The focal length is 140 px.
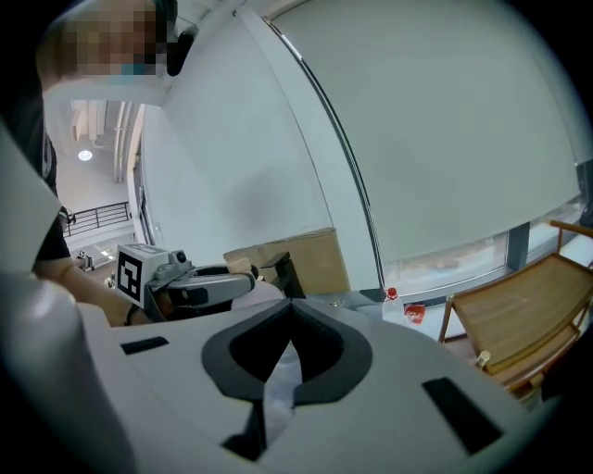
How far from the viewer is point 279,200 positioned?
49.1 cm

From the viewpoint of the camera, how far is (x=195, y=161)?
0.680 metres

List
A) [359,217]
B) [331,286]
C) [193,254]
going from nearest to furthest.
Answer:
[359,217] → [331,286] → [193,254]

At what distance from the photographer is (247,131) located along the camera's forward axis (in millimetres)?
480

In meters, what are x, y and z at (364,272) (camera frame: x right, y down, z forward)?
(0.211, 0.121, 0.396)

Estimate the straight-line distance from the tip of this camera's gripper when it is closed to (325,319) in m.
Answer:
0.041

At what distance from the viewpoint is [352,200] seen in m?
0.365

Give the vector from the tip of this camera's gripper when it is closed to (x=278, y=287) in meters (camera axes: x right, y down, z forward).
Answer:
(-0.038, 0.087, 0.239)

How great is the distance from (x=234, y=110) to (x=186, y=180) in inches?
22.49

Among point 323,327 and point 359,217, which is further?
point 359,217

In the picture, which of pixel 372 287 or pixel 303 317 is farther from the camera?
pixel 372 287

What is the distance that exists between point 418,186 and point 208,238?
108.0 centimetres

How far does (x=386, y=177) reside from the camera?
467 millimetres

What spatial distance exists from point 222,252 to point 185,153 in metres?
0.724

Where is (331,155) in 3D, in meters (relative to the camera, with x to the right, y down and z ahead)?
(0.099, -0.218, 0.358)

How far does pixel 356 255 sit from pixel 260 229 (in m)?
0.372

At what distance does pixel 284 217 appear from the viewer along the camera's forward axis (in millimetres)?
496

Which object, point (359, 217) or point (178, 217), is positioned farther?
point (178, 217)

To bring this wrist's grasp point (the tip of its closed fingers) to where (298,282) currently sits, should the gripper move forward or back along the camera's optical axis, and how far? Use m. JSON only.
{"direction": "forward", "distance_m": 0.314}

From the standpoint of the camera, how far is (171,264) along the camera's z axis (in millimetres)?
158

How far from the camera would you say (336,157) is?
0.352 m

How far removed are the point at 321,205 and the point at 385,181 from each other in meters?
0.298

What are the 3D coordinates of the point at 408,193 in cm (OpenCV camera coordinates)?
(43.4, -15.3, 44.6)

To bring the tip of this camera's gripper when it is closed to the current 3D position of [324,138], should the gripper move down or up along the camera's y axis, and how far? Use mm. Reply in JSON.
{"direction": "up", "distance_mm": 325}

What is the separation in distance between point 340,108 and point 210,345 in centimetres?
74.3

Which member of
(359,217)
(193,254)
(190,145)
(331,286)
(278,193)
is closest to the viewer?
(359,217)

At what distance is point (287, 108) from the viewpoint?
387 mm
